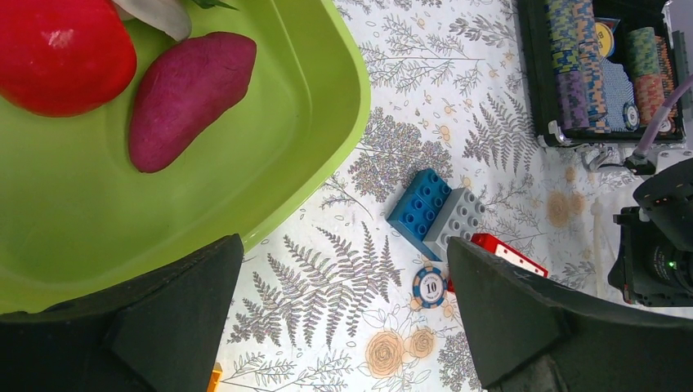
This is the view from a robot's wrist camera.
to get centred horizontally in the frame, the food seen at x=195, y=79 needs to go right.
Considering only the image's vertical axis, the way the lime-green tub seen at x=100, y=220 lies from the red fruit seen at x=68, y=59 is down.
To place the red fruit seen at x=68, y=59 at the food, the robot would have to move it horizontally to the right in the image.
